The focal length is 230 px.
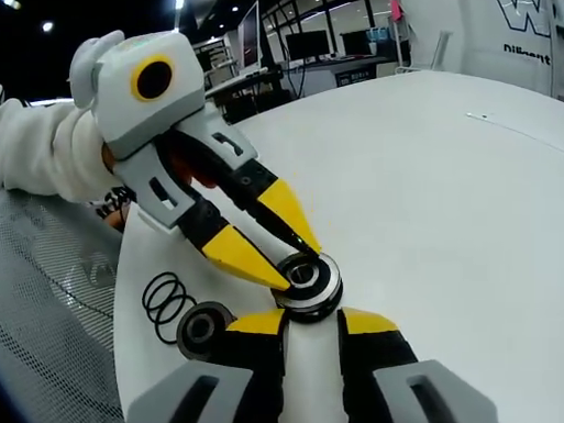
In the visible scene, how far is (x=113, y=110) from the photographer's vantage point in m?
0.091

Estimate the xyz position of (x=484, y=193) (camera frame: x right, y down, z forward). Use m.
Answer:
(0.175, -0.013, 0.146)

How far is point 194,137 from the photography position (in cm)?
13.8

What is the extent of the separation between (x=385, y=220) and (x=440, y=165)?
104 millimetres

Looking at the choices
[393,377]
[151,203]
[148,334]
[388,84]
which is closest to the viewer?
[393,377]

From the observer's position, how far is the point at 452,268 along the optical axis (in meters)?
0.113

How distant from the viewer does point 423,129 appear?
273 millimetres

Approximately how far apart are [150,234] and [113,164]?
15.1 cm

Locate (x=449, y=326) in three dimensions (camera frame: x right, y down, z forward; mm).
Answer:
(85, 62, 88)

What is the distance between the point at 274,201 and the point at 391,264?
83mm

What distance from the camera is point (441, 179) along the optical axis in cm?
18.0

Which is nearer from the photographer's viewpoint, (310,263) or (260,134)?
(310,263)

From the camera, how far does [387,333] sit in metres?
0.076

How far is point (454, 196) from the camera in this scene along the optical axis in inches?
6.23

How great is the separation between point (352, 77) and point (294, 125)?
191.1cm

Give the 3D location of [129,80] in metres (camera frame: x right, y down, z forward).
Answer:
(-0.084, -0.067, 0.090)

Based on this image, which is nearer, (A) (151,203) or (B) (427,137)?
(A) (151,203)

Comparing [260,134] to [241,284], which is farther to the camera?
[260,134]

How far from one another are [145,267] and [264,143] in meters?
0.266

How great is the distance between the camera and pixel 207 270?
0.579ft

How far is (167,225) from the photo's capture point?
114 millimetres

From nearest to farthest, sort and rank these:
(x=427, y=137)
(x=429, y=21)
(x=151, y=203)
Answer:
(x=151, y=203) → (x=427, y=137) → (x=429, y=21)

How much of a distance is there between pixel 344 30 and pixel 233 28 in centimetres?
261.8
